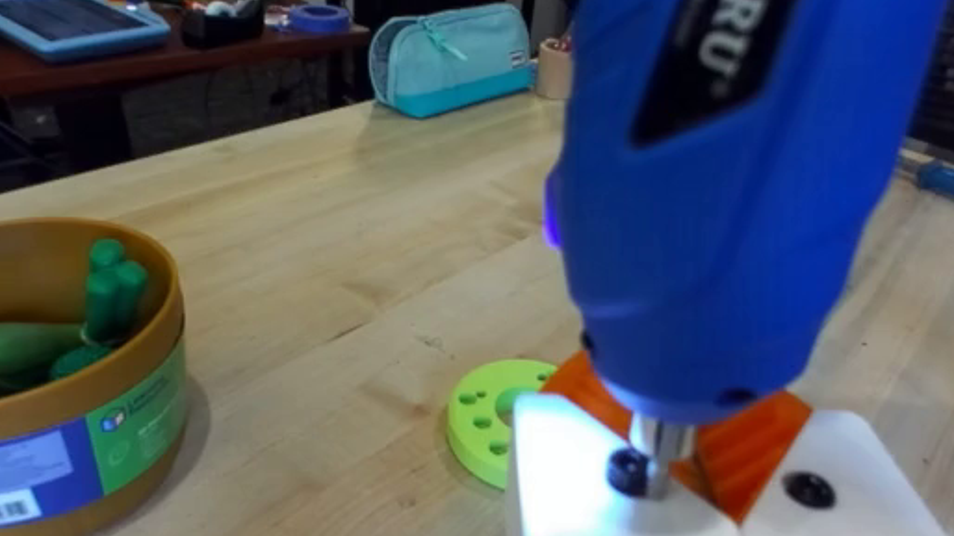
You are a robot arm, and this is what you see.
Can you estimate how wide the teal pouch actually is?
0.102 metres
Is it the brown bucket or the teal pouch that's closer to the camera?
the brown bucket
